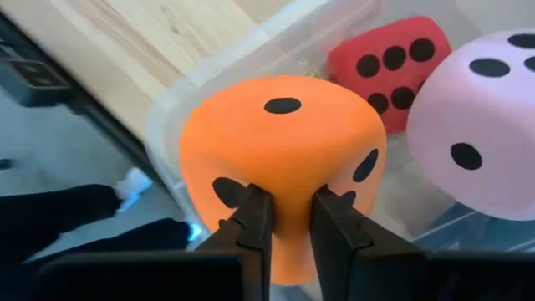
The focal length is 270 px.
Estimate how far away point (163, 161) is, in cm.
33.0
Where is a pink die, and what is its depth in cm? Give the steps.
Position in the image: (476, 155)
Endpoints: (471, 42), (471, 206)
Size in the image = 206 - 42 = 164 px
True size ≈ 10.0 cm
Depth = focal length · true size / size in the image = 270 · 10.0 / 164 = 16.5 cm
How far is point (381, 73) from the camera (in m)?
0.199
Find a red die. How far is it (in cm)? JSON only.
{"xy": [381, 63], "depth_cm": 19.8}
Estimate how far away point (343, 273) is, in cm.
6.7
